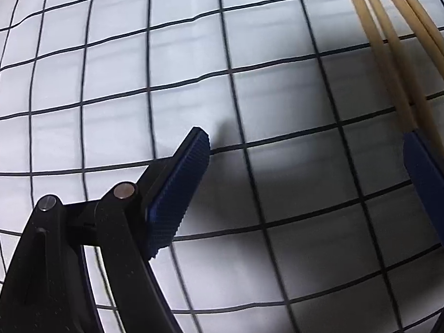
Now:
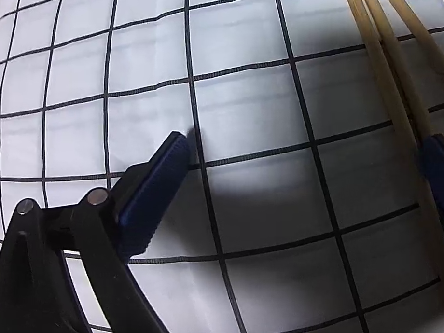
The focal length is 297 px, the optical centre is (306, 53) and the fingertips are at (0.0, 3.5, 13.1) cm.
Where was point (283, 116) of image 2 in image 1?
[311, 103]
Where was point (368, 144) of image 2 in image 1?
[380, 125]
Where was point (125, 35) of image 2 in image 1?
[163, 34]
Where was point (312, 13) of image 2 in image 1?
[331, 16]
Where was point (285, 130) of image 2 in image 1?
[313, 114]
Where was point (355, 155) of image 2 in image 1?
[372, 134]
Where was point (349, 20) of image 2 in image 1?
[358, 22]
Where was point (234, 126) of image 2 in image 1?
[270, 112]
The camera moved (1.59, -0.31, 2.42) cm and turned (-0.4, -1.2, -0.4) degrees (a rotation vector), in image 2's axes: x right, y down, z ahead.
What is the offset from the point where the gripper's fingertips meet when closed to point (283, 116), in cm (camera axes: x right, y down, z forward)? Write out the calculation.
In image 1: (311, 103)
Lens distortion: small
Without the rotation = (311, 103) rotated by (0.4, 1.2, 0.4) degrees = (317, 101)
Disparity in x = 317 − 283 = 34 px
Pixels from centre = 317 − 306 = 11 px
Depth = (focal length × move right − pixels from centre × move ahead) ÷ disparity = (297 × 1.59 − 11 × 2.42) ÷ 34 = (472.23 − 26.62) ÷ 34 = 445.61 ÷ 34 = 13.1 cm
Right of the camera = (x − centre x) × depth ÷ focal length = (283 − 306) × 13.1 ÷ 297 = -1.0 cm
Down from the camera = (y − centre y) × depth ÷ focal length = (116 − 53) × 13.1 ÷ 297 = 2.8 cm
Offset = (right, down, depth) − fingertips = (-1.0, 2.8, 13.1) − (0.0, 3.5, 13.1) = (-1.0, -0.7, 0.0) cm
If I closed now, would that point be between the fingertips? yes
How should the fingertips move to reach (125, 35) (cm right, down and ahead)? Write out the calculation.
In image 1: (163, 34)
Lens distortion: too large to triangulate
Depth ≈ 13.6 cm
Right of the camera ≈ -9.6 cm
Down from the camera ≈ -0.9 cm
Offset = (right, down, depth) − fingertips = (-9.6, -0.9, 13.6) − (0.0, 3.5, 13.1) = (-9.6, -4.4, 0.5) cm
If I closed now, would that point be between the fingertips? no
